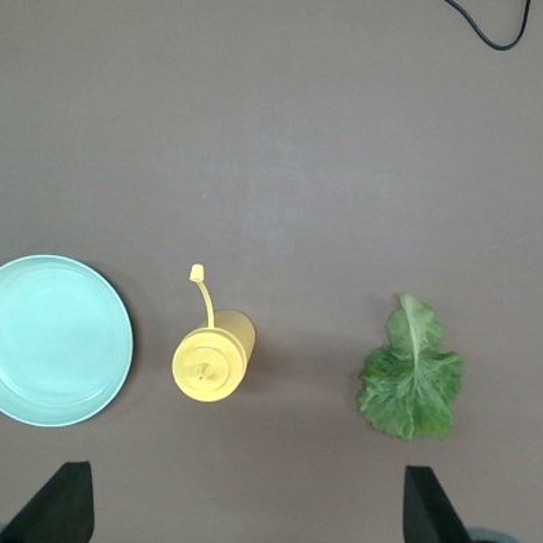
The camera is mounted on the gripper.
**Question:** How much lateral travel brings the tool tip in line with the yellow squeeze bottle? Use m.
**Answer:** 0.053 metres left

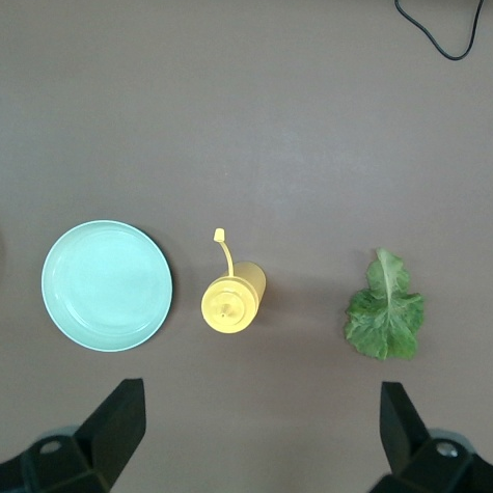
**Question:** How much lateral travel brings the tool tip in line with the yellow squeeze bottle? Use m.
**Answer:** 0.054 metres left

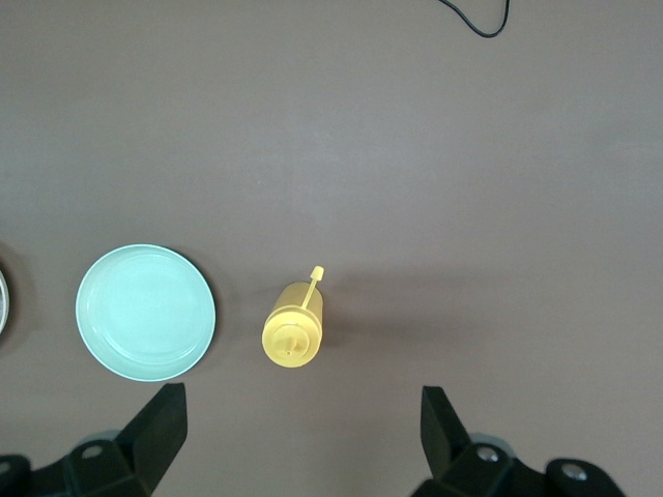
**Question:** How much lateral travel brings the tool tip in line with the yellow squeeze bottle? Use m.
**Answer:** 0.028 metres left

